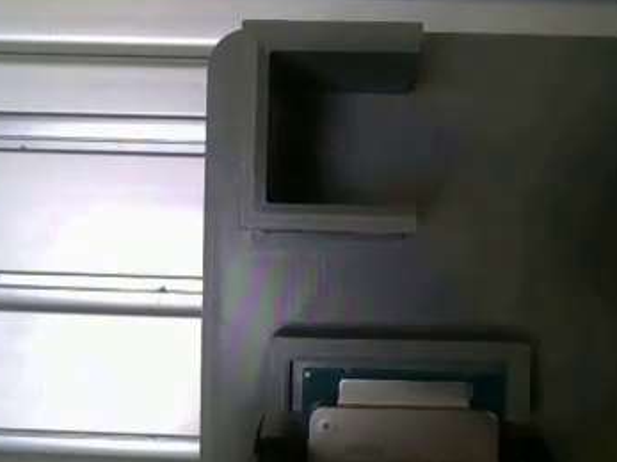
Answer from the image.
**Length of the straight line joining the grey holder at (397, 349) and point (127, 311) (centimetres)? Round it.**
7

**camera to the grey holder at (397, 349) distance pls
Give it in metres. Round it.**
0.16

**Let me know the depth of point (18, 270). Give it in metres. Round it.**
0.18

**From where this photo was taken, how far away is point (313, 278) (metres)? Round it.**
0.17

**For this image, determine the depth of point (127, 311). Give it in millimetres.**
177

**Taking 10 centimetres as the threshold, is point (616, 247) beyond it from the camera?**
Yes.

